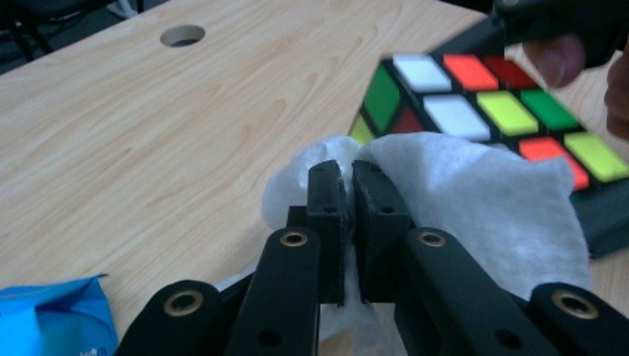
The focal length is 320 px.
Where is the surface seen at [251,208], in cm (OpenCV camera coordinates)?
(-4.3, 2.0, 21.8)

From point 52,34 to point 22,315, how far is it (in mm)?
1850

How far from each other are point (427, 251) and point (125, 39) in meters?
0.41

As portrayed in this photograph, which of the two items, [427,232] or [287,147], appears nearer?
[427,232]

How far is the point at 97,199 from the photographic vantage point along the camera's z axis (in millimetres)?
224

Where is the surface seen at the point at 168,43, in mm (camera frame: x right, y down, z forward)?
(-167, -154, 365)

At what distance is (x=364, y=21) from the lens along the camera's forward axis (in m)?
0.38

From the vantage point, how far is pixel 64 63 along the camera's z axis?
0.33 m

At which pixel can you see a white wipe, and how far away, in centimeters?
(473, 203), 7.7 centimeters

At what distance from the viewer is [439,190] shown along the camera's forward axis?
79 mm

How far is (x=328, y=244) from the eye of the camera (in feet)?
0.26

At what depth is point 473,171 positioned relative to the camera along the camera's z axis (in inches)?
2.94

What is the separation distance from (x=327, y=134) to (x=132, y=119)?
6.58 inches

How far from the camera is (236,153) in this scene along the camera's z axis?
0.819 feet

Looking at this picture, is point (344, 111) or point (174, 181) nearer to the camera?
point (174, 181)

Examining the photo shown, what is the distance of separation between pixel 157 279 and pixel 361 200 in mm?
155

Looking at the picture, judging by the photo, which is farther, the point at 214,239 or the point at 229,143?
the point at 229,143

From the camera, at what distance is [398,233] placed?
0.247 feet
